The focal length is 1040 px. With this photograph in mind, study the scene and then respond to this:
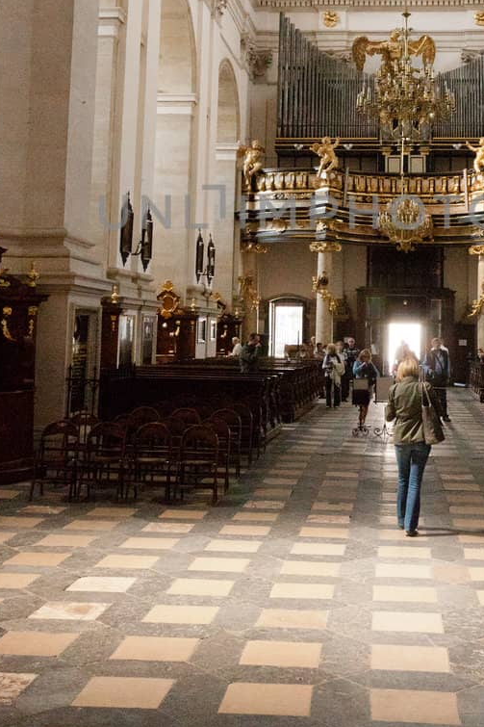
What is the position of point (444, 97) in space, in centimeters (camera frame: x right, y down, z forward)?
(457, -598, 2282)

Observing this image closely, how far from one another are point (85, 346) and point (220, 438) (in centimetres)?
252

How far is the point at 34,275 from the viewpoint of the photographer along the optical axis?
400 inches

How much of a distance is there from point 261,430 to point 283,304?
1807 cm

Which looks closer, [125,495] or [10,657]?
[10,657]

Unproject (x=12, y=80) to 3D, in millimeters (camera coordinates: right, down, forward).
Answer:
(-2415, -2961, 10807)

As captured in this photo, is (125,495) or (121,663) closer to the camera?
(121,663)

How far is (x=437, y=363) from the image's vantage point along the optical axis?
16.2 meters

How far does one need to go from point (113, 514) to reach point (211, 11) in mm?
15926

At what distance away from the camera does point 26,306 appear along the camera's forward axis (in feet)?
32.8

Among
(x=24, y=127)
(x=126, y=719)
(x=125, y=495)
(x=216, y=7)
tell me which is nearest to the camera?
(x=126, y=719)

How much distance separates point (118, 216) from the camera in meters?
15.0

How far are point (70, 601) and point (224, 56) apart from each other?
66.0ft

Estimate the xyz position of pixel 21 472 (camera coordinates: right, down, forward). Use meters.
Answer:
(-2.00, 0.96, 9.95)

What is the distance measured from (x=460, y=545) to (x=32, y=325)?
15.6ft

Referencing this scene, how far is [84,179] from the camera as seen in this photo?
11.5 metres

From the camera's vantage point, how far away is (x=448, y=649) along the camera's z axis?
5.00 metres

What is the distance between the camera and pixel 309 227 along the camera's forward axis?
24.8 metres

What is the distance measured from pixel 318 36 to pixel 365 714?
88.0ft

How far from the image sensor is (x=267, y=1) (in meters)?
28.6

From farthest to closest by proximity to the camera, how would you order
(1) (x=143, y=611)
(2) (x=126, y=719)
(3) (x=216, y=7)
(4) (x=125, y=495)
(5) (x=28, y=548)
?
(3) (x=216, y=7) → (4) (x=125, y=495) → (5) (x=28, y=548) → (1) (x=143, y=611) → (2) (x=126, y=719)

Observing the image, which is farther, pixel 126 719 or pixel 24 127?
pixel 24 127

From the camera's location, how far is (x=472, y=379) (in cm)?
2676
